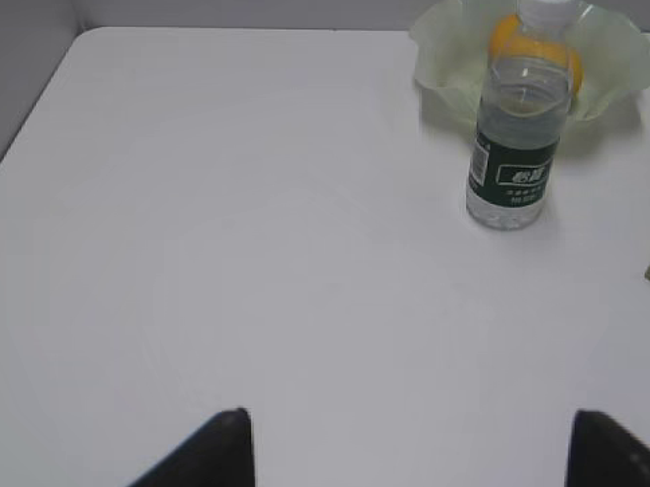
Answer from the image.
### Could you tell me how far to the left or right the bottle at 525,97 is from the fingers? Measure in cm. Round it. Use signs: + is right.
8

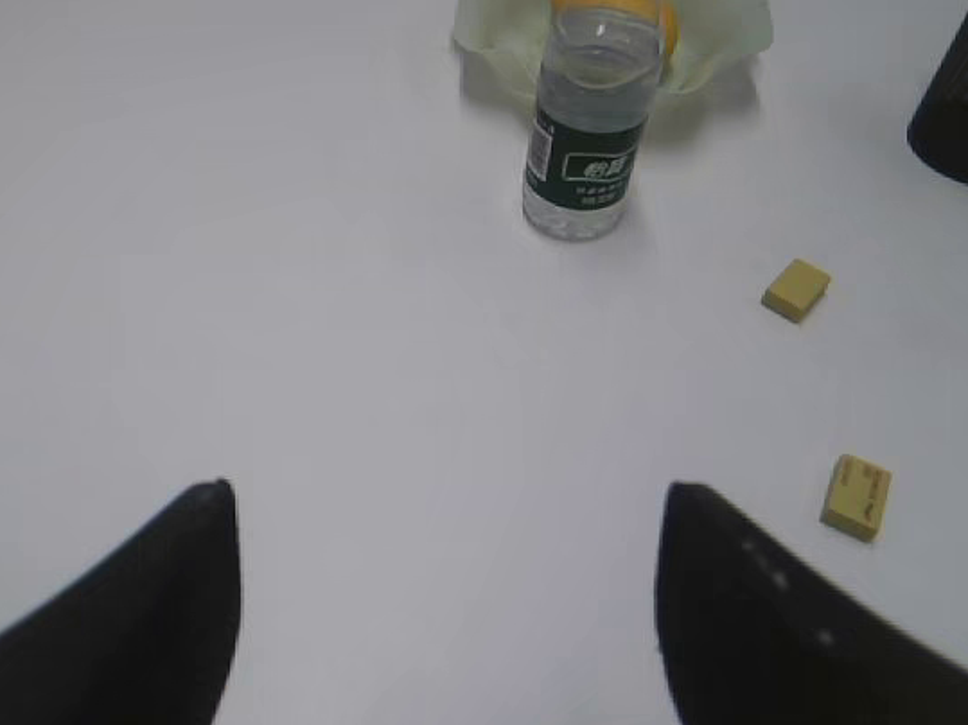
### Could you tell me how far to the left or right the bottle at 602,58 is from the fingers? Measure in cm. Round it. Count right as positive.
8

